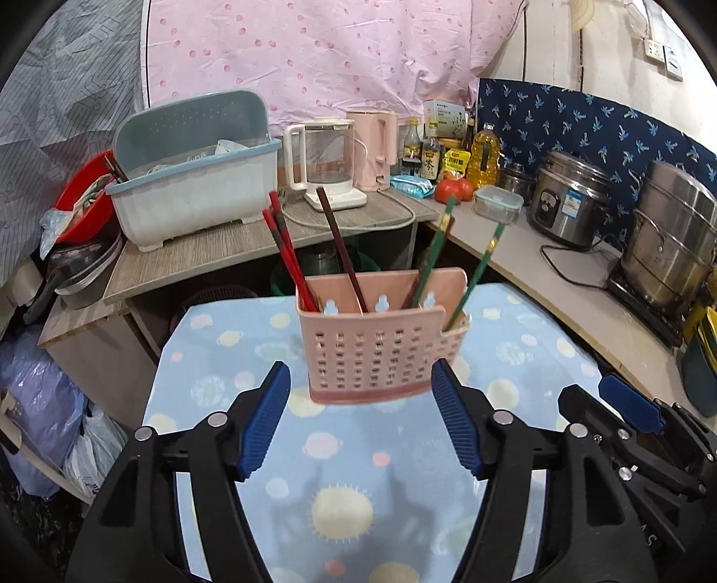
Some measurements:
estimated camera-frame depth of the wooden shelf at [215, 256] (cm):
47.7
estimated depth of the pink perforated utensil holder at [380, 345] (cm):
26.9
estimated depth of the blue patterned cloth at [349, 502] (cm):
22.1
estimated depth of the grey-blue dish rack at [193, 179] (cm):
44.0
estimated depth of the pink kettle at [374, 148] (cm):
69.7
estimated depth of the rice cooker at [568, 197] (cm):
56.4
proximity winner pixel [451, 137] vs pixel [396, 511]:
pixel [396, 511]
